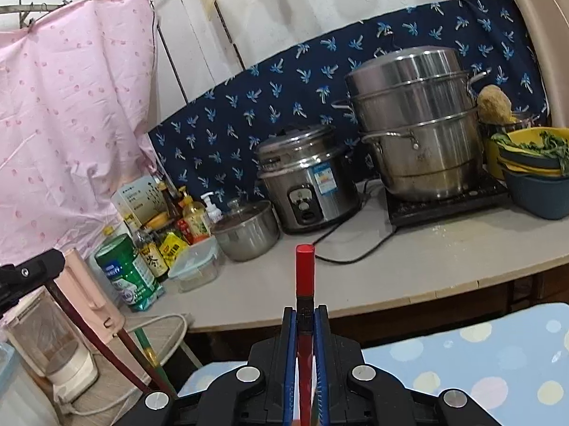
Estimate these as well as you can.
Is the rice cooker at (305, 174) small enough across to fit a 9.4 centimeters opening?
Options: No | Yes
No

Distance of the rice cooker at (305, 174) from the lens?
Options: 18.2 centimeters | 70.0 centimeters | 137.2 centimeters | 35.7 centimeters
70.0 centimeters

